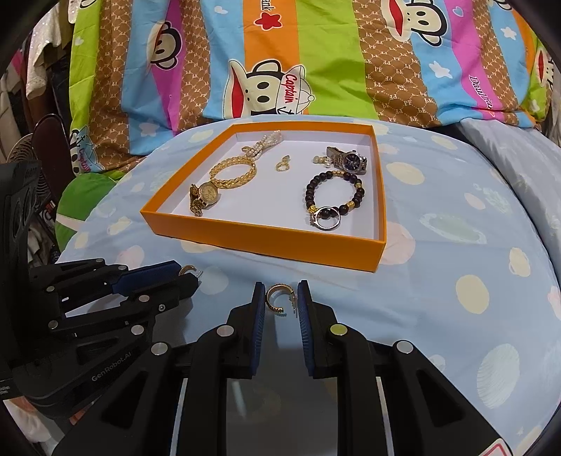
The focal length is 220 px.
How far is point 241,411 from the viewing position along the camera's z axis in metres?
0.09

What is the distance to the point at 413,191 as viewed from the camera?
0.626 ft

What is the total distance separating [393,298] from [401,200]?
105 millimetres

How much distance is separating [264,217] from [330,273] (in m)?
0.08

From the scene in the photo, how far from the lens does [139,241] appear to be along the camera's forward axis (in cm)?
19.7

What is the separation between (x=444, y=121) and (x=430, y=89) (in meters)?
0.09

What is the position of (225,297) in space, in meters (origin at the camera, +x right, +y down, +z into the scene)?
(-0.039, 0.042, 0.143)

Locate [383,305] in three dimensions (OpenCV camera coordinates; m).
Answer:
(0.064, 0.043, 0.122)

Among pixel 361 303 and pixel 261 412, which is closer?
pixel 261 412

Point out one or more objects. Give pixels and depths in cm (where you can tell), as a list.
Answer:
- small fan (21, 154)
- box (259, 246): 15.3 cm

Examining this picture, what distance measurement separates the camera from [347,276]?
0.14 metres

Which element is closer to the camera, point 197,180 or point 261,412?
point 261,412

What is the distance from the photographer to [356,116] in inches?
15.25

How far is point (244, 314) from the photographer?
0.09 meters

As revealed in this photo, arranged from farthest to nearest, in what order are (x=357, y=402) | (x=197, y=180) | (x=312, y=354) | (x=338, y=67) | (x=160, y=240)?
(x=338, y=67) > (x=197, y=180) > (x=160, y=240) > (x=312, y=354) > (x=357, y=402)

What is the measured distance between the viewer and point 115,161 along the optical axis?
0.47 meters

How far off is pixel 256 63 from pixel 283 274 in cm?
49.2

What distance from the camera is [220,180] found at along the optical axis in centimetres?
22.6
